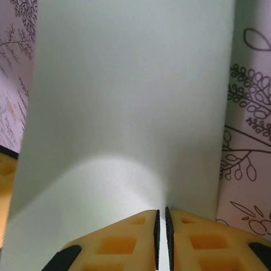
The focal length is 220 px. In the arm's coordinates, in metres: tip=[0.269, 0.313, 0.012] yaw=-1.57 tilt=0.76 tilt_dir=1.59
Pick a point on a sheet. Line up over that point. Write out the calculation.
Sheet: pixel (132, 100)
Where the gripper would land: (164, 218)
Gap right in the picture ≈ -0.015 m
Gap up in the picture ≈ 0.049 m
Picture right, in the arm's axes = (cos(yaw), sin(yaw)) = (cos(-1.57), sin(-1.57)) = (0.001, -1.000)
Picture up, in the arm's axes = (-sin(yaw), cos(yaw)) = (1.000, 0.001)
Move = gap right * picture right + gap up * picture up = -0.015 * (0.001, -1.000) + 0.049 * (1.000, 0.001) = (0.049, 0.015) m
New position = tip + move = (0.269, 0.313) + (0.049, 0.015) = (0.318, 0.328) m
Distance to move = sqrt(0.049^2 + 0.015^2) = 0.051 m
Lined up before the move (within 0.02 m)? 0.051 >= 0.02, so no
